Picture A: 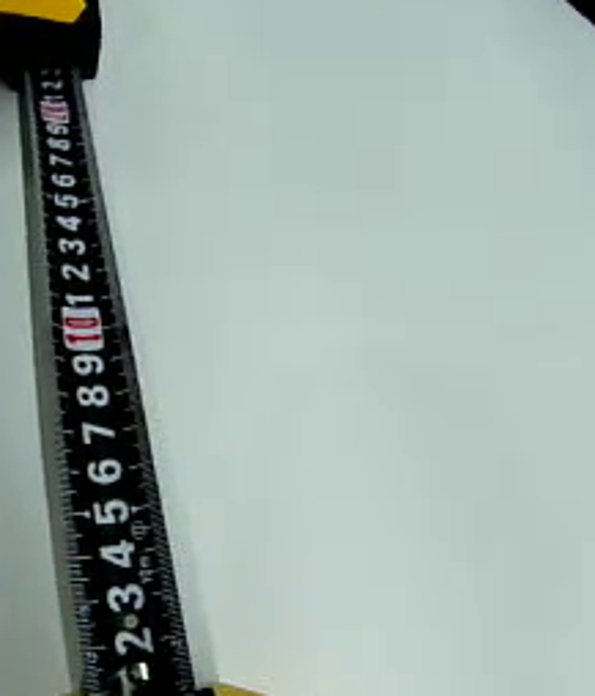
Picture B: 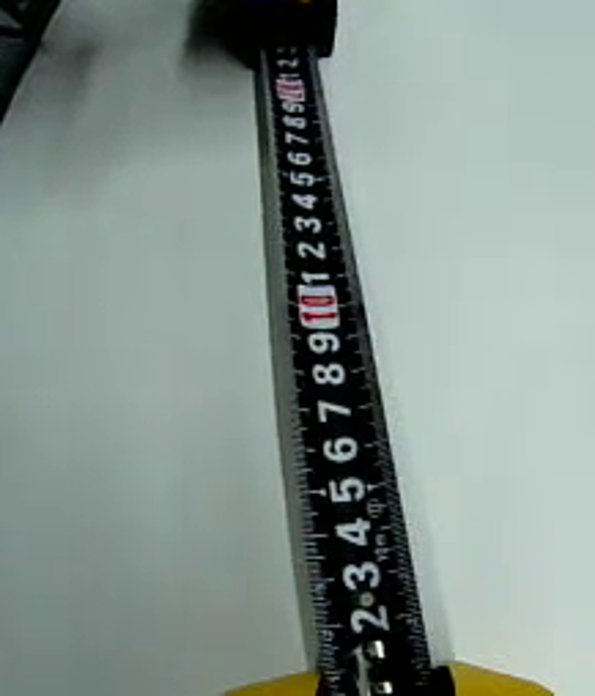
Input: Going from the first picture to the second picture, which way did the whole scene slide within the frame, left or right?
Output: right
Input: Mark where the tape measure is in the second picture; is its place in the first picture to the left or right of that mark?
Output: left
